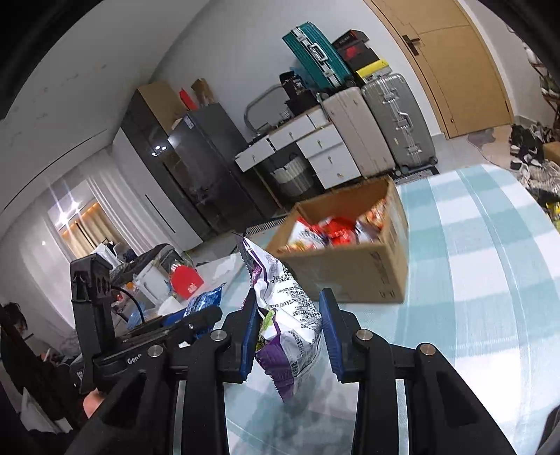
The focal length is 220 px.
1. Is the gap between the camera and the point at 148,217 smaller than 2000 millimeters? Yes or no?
No
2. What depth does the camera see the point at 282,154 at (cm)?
192.7 centimeters
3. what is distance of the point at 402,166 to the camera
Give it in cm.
141.8 centimeters
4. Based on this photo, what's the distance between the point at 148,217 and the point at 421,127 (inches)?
142.3 inches
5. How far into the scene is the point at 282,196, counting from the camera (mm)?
2124 millimeters
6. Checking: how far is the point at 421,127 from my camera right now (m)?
1.158 meters
